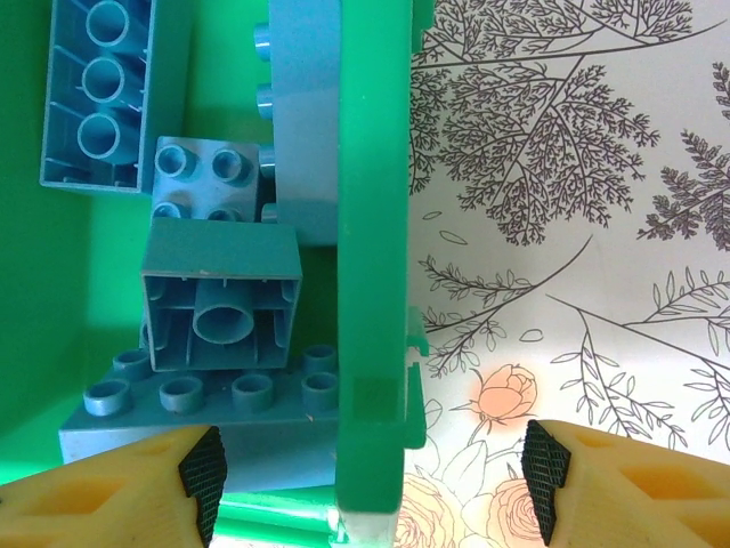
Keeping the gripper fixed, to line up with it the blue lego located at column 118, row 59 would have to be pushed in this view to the right.
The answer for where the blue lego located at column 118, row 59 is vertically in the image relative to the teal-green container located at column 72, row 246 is up.
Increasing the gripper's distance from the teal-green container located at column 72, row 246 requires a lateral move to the right.
